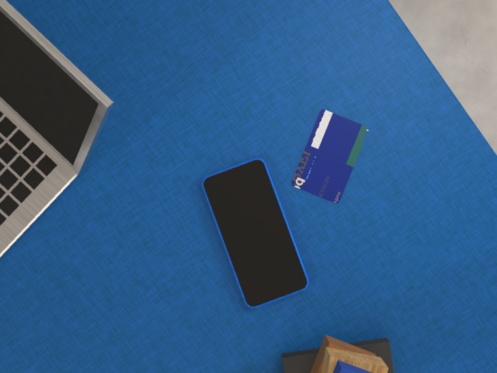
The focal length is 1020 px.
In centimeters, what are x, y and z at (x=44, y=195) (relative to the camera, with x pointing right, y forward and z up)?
(-21.0, 104.5, -0.9)

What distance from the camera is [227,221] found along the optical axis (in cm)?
104.9

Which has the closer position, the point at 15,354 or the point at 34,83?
the point at 34,83

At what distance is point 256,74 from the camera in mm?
1056

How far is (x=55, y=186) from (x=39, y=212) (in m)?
0.031

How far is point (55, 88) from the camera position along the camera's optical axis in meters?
0.921

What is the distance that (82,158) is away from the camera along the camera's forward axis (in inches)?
39.51

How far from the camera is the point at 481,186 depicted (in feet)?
3.467

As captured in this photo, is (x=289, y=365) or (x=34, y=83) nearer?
(x=34, y=83)

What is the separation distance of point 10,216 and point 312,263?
1.036ft

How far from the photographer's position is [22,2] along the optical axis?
1.055 m

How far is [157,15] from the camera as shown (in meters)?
1.055

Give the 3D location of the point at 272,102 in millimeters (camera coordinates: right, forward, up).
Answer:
(25, 1056, 87)

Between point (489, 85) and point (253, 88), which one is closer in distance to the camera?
point (253, 88)

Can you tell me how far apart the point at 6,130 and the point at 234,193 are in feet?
0.797

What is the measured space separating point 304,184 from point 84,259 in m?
0.243

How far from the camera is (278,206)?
1049mm
